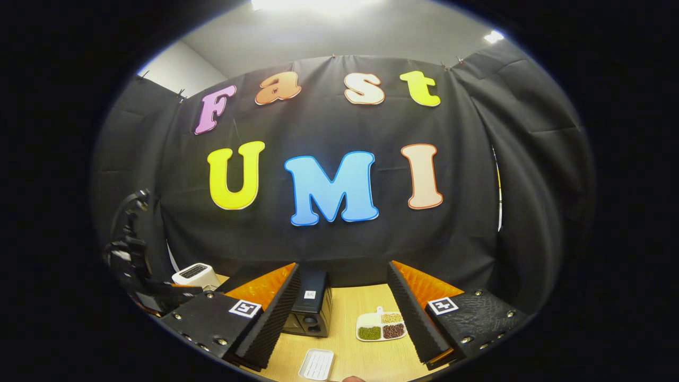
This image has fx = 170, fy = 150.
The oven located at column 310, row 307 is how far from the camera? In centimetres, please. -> 31.8
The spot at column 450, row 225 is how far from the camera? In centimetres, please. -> 63.2
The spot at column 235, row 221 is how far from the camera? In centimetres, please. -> 62.5
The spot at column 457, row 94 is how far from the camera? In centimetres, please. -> 60.4
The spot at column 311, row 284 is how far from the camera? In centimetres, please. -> 42.5
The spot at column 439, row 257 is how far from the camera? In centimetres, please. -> 63.2
